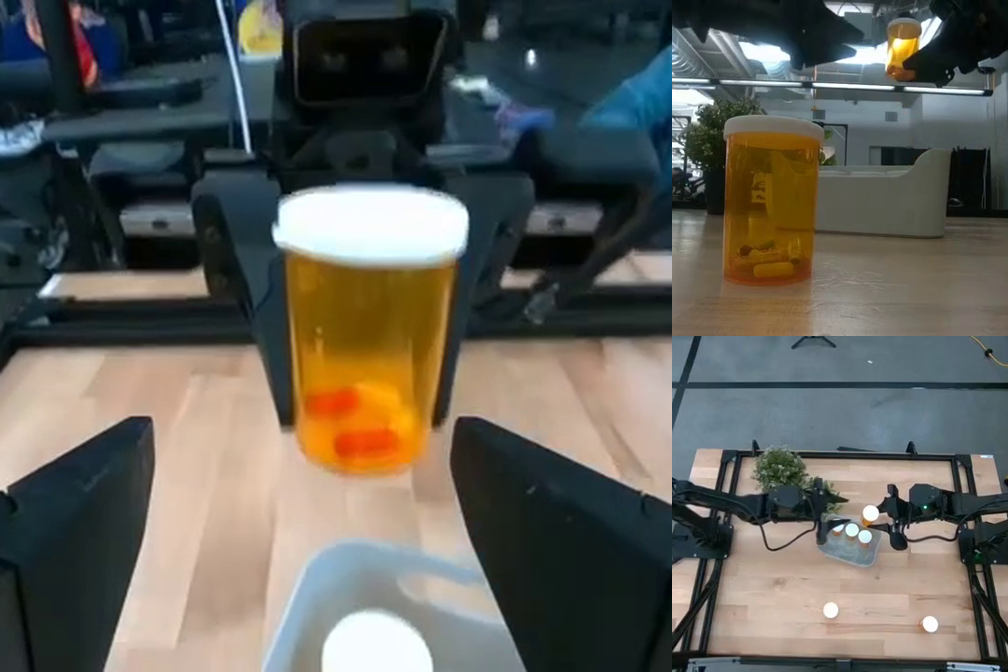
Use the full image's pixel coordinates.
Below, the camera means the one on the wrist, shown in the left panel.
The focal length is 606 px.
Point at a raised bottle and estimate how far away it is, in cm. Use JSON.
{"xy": [369, 327], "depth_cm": 13.3}
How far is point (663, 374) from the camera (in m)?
0.47
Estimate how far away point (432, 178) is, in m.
0.20
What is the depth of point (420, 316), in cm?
13.3
